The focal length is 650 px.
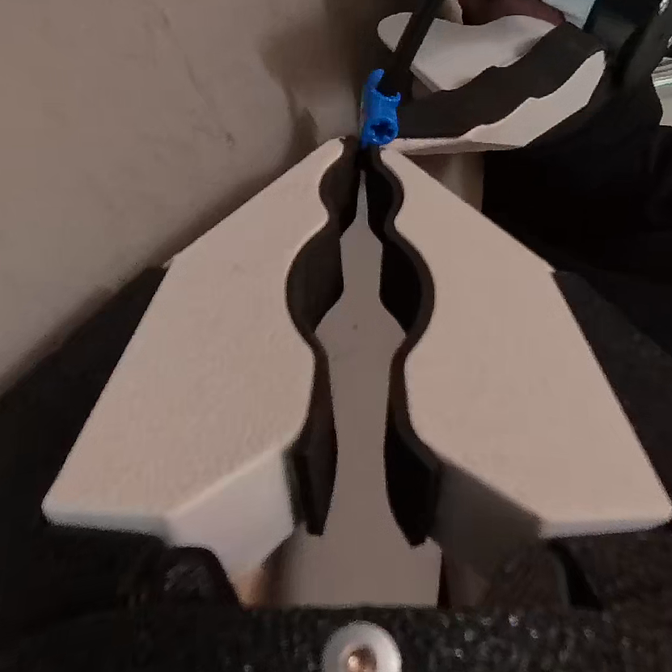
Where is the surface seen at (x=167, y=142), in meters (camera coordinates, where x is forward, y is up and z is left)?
(0.121, 0.038, 0.032)

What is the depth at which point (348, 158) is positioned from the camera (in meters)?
0.124

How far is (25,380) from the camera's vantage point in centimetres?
8.3

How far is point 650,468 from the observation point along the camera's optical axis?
0.071m

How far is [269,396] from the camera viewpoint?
0.080 meters

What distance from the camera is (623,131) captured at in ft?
1.008

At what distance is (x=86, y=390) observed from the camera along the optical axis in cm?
8.1

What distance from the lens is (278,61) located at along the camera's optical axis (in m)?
0.158

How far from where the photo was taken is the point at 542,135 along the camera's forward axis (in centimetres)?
19.3

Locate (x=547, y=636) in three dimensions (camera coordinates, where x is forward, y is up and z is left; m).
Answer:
(0.056, -0.023, -0.017)

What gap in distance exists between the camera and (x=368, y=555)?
0.187 m
